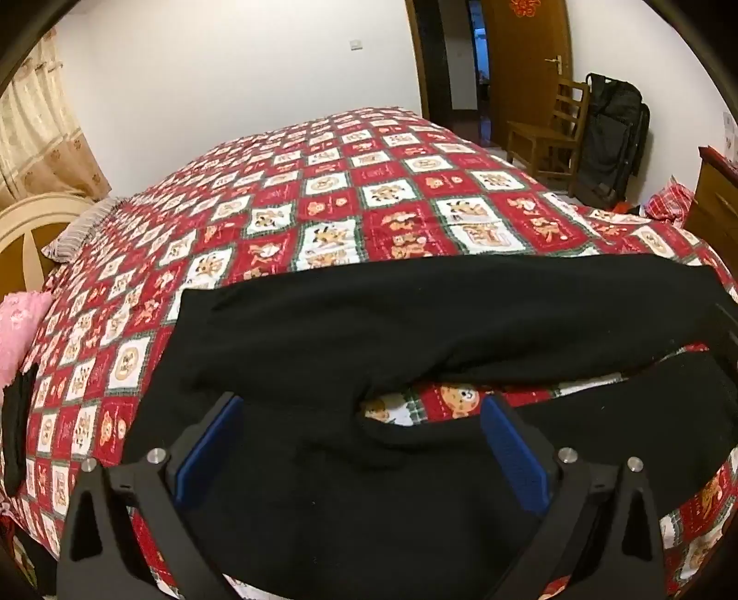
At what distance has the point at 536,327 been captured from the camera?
7.65 inches

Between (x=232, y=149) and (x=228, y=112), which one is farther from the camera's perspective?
(x=228, y=112)

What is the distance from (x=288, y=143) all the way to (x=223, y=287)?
75.7 cm

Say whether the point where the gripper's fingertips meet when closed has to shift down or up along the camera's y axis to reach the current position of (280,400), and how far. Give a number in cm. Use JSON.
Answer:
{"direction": "down", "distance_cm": 3.2}

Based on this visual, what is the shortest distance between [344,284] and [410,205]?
0.18m

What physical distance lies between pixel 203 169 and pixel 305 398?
1119mm

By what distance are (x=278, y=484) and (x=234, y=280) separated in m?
0.26

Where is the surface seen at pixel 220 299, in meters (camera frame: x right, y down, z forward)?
(-0.164, -0.018, 0.302)

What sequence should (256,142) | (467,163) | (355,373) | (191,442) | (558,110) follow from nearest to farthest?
(191,442) → (355,373) → (467,163) → (256,142) → (558,110)

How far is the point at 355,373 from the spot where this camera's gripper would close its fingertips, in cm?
8.1

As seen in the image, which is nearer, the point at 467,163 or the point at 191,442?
the point at 191,442

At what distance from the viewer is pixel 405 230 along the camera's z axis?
1.094 feet

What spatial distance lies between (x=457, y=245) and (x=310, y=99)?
2.00m

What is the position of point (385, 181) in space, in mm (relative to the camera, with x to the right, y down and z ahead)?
(42, -226, 441)

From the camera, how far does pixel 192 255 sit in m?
0.40

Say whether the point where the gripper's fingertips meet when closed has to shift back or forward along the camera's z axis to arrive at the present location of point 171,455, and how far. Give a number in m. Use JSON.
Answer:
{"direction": "back", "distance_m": 0.068}

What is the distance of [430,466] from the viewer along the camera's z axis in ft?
0.53

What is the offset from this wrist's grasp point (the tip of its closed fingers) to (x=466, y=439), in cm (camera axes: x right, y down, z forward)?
(6.9, 4.7, 3.3)

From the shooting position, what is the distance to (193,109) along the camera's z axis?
1.31 m

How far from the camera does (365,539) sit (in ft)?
0.44

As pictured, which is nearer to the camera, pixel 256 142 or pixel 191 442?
pixel 191 442

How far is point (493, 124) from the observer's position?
6.722ft

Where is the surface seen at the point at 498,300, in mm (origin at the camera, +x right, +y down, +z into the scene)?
(123, -13, 231)

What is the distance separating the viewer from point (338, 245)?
1.118ft

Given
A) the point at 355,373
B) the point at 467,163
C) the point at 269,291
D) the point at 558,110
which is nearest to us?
the point at 355,373

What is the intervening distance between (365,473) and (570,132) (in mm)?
2156

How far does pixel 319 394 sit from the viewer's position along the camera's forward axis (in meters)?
0.20
